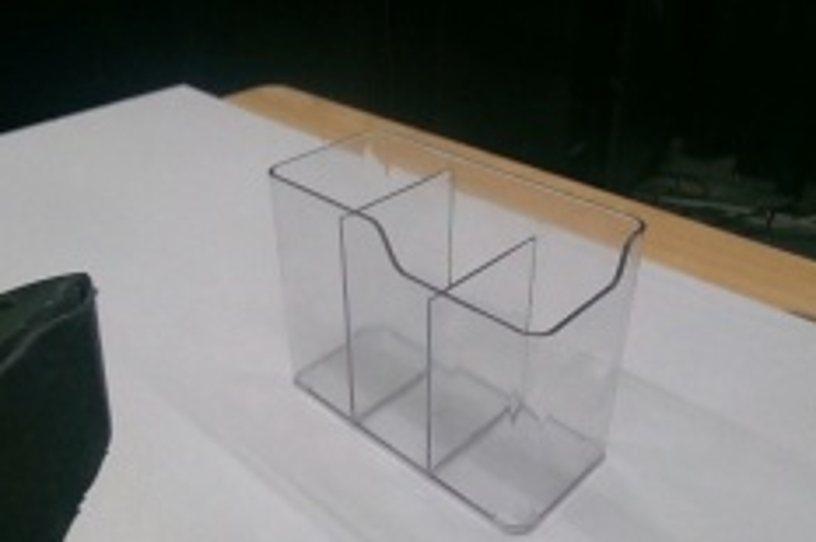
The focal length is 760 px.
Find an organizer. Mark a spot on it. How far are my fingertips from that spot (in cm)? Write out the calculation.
Where the fingertips would meet: pixel (458, 292), depth ~ 11.2 cm
Organizer: pixel (457, 379), depth ~ 25.1 cm
Forward = object depth - fingertip depth = 25.1 - 11.2 = 13.9 cm
Right of the fingertips ~ 1.1 cm
Down from the fingertips ~ 3.7 cm
Straight-line distance = sqrt(forward**2 + right**2 + down**2) = sqrt(13.9**2 + 1.1**2 + 3.7**2) = 14.4 cm
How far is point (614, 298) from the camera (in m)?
0.246
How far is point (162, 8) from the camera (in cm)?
136.7
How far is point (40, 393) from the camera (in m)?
0.074
